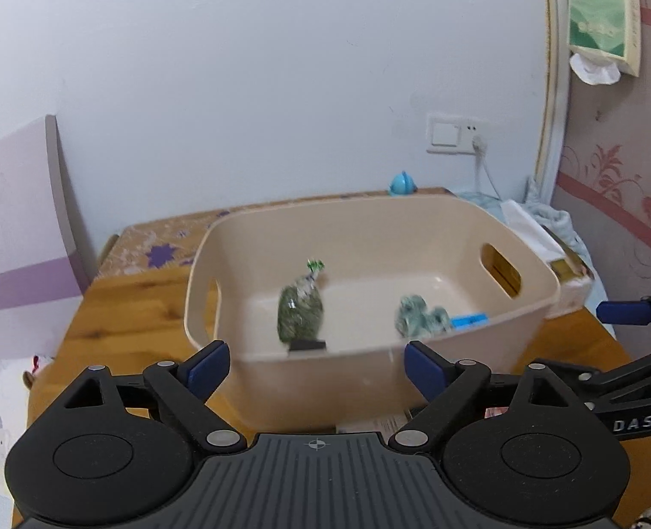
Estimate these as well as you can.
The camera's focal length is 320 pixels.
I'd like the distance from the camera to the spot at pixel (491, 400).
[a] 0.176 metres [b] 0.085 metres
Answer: [b]
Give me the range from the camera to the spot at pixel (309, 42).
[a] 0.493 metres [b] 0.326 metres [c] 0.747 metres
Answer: [a]
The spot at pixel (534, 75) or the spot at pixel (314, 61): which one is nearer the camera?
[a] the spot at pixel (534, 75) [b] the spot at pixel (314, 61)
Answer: [b]
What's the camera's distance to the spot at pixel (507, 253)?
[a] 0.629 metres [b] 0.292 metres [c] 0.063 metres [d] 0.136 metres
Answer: [b]
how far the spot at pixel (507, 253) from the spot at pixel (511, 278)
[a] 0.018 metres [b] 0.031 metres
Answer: [b]
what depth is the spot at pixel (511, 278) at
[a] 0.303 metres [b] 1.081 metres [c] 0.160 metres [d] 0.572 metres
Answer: [a]
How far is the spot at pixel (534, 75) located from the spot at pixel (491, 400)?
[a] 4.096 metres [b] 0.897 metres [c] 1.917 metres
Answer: [b]
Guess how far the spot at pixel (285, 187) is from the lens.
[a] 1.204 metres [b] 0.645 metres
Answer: [b]
